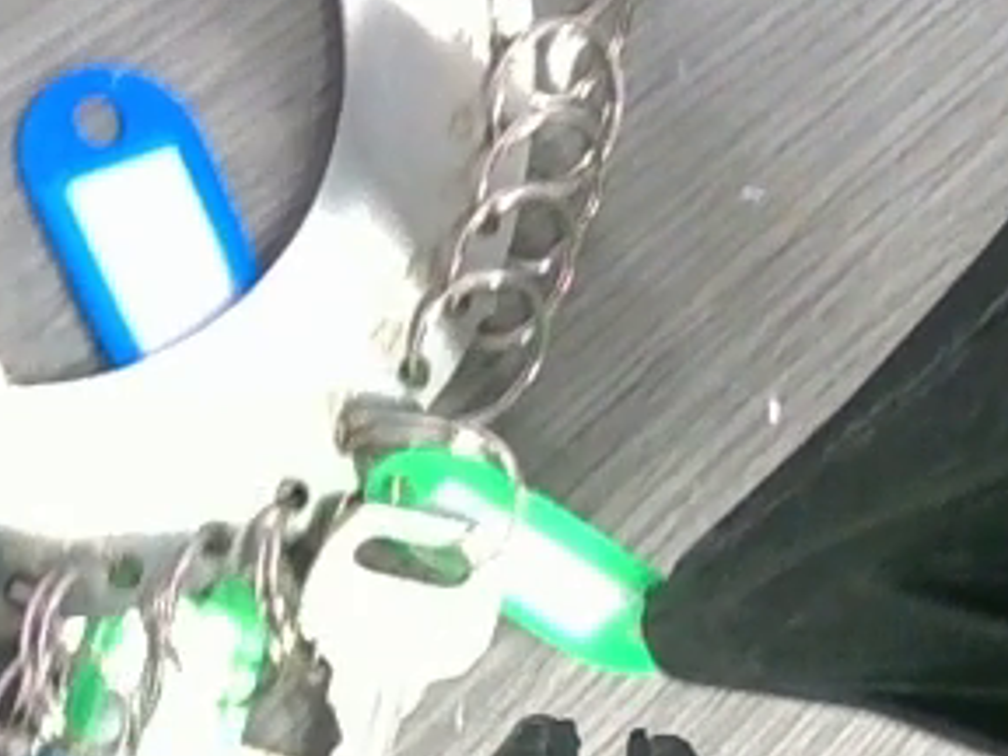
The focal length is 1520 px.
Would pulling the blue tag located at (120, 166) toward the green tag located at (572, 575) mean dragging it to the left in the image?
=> No.
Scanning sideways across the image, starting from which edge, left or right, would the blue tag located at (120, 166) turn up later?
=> Right.
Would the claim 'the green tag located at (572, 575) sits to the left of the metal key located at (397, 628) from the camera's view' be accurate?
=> No.
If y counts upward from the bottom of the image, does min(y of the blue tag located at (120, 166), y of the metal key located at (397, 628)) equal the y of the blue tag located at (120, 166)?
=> No.
